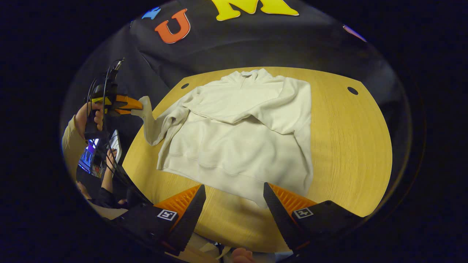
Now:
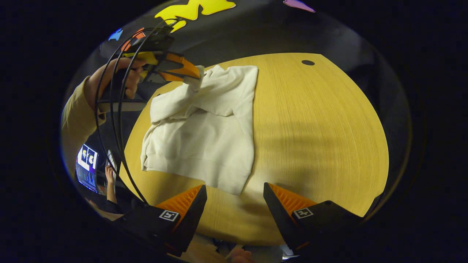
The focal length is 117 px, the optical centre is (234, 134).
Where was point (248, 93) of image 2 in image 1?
[307, 114]
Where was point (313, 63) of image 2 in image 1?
[355, 93]
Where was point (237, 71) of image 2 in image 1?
[294, 84]
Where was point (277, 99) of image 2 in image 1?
[330, 127]
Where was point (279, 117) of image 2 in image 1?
[331, 147]
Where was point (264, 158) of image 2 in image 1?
[315, 185]
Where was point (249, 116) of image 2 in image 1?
[309, 141]
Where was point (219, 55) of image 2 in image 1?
[266, 59]
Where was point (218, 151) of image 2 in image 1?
[273, 172]
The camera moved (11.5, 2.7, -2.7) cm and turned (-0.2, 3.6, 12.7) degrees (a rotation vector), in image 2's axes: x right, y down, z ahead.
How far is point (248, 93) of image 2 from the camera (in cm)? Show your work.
Match in image 1: (307, 114)
Lens distortion: too large to triangulate
Depth ≈ 28.9 cm
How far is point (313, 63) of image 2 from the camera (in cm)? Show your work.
Match in image 1: (355, 93)
Lens distortion: too large to triangulate
Depth ≈ 30.7 cm
